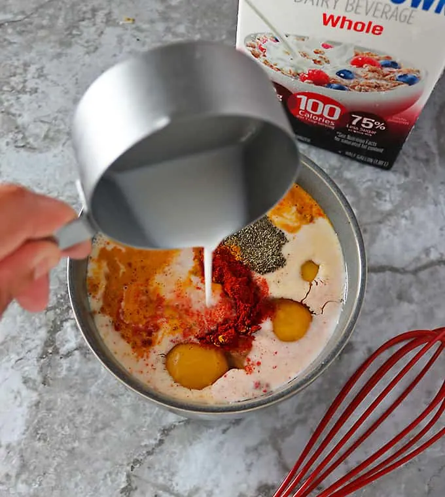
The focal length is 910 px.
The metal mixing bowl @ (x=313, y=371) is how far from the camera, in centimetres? The metal mixing bowl @ (x=313, y=371) sits about 42.5 centimetres away.
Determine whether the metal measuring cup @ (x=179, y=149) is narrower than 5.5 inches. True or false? True.
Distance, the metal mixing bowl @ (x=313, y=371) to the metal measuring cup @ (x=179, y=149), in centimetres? My estimate is 12.4 centimetres.
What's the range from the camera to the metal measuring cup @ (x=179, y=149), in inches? Depth: 15.1 inches.
